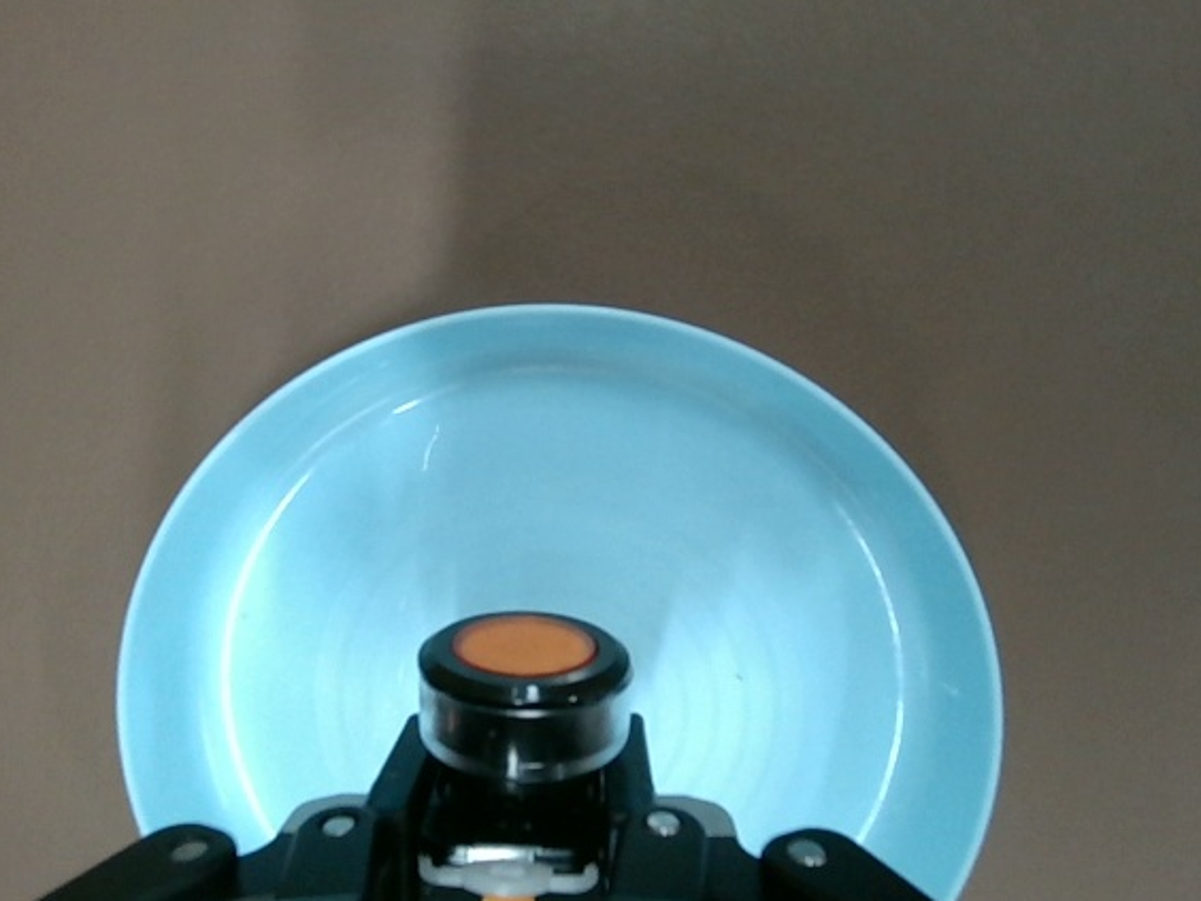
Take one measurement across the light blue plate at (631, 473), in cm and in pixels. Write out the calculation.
Physical span: about 17.2 cm
Edge pixels: (148, 557), (986, 623)
Apparent span = sqrt((986 - 148)^2 + (623 - 557)^2) = 841 px
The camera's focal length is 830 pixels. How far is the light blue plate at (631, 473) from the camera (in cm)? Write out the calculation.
Distance = focal length * physical span / apparent span = 830 * 17.2 / 841 = 17.0 cm
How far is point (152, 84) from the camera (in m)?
0.168
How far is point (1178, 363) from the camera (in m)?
0.172
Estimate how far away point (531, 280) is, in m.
0.173
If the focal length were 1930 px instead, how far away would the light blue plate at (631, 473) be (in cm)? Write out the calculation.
Distance = focal length * physical span / apparent span = 1930 * 17.2 / 841 = 39.5 cm
